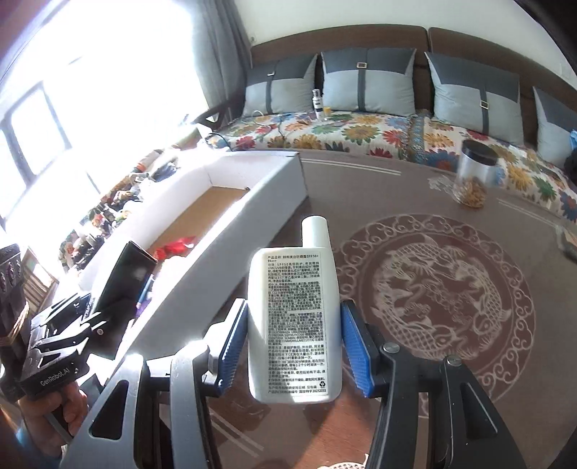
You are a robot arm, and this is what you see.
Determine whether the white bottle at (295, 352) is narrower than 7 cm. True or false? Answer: true
